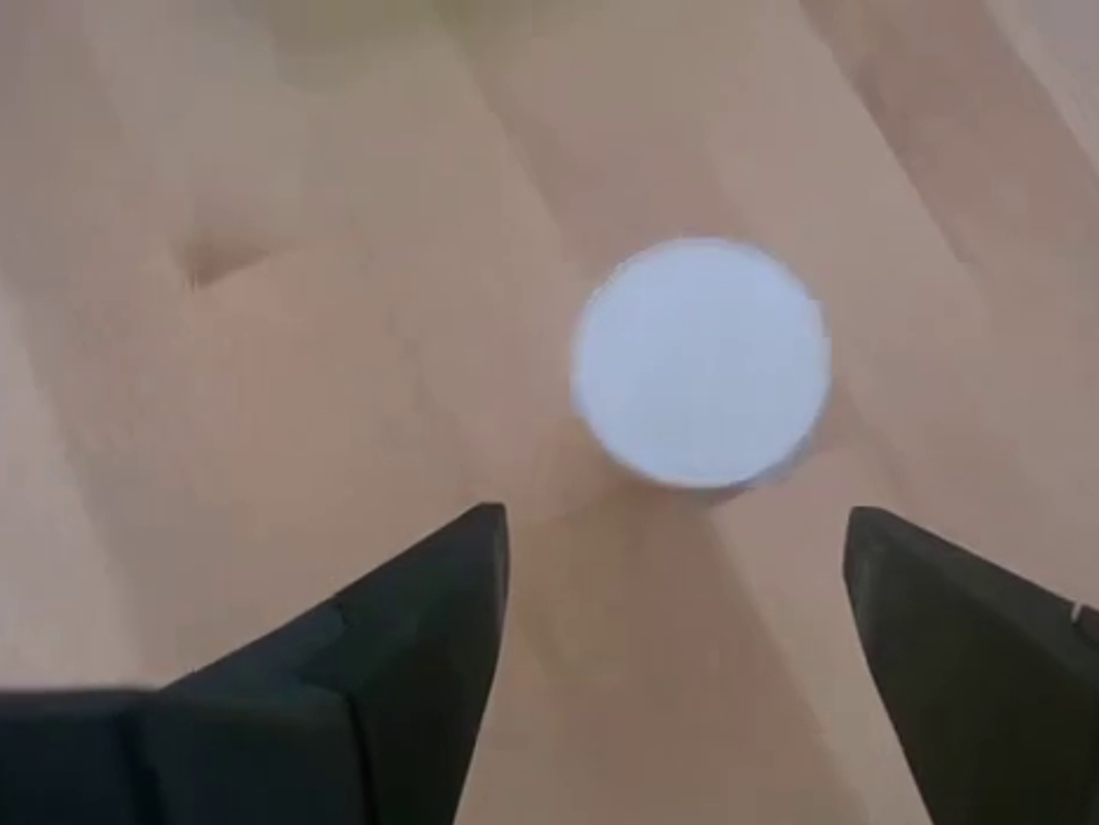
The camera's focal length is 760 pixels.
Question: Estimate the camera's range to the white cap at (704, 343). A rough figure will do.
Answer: Approximately 15 centimeters.

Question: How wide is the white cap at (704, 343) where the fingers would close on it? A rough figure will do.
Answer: I'd put it at 5 centimeters.

